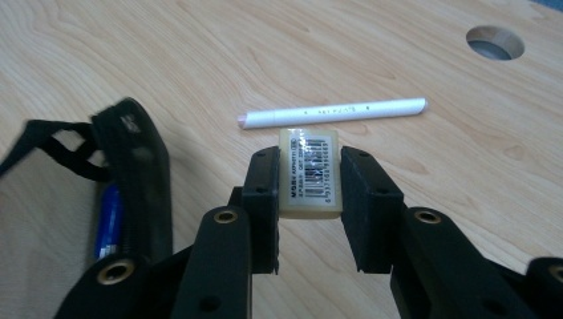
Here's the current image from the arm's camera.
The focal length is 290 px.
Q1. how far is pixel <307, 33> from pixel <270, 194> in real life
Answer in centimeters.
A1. 24.9

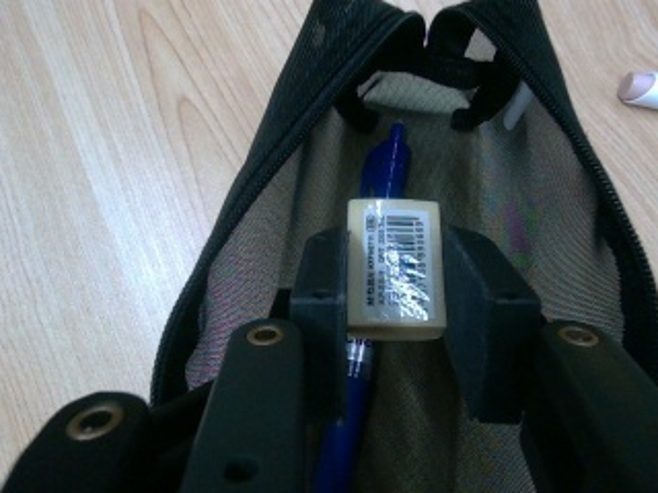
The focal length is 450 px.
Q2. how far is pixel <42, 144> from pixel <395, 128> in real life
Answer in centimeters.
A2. 14.4

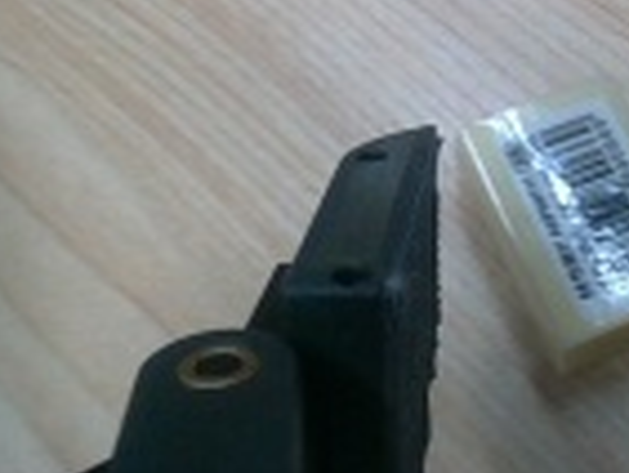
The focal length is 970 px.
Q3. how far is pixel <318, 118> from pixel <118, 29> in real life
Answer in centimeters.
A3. 3.6

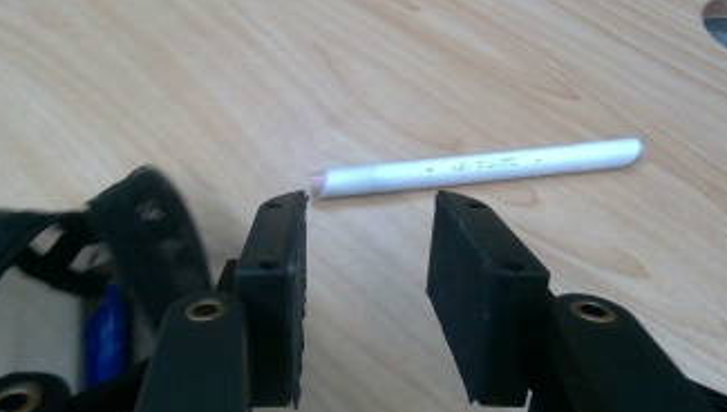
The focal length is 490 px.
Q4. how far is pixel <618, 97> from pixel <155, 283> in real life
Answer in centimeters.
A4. 23.0

